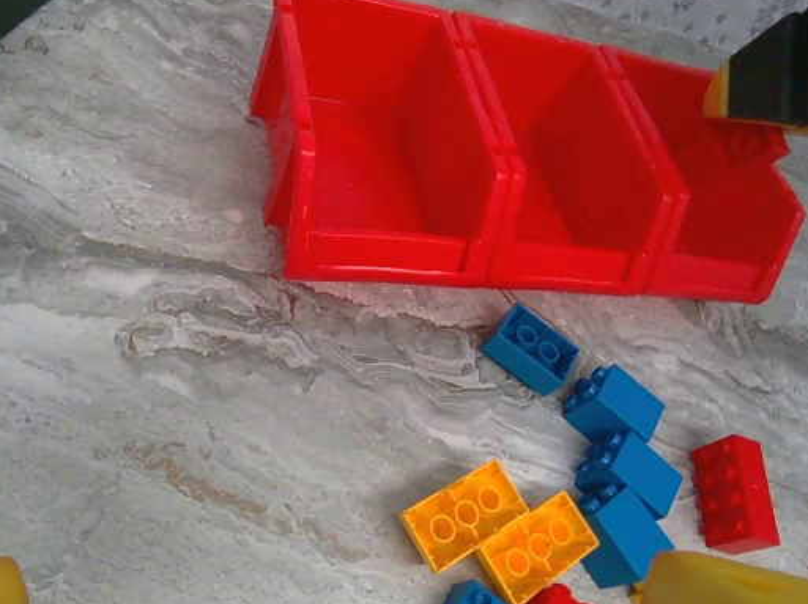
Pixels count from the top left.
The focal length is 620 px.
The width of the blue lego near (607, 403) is 50 mm.
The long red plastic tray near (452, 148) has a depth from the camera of 372 mm.
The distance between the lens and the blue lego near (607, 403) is 347 mm.
